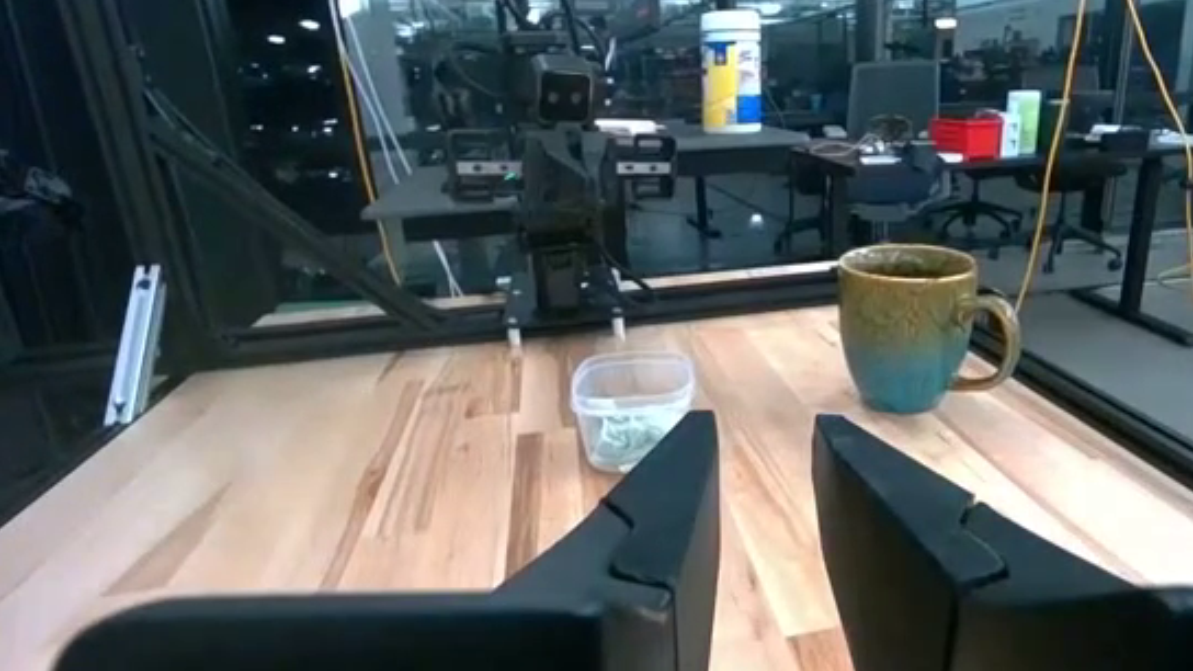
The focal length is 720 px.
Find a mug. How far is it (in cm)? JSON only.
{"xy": [911, 301], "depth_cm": 49.3}
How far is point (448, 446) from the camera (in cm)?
52.0
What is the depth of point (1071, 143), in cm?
272.5
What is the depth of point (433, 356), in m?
0.701
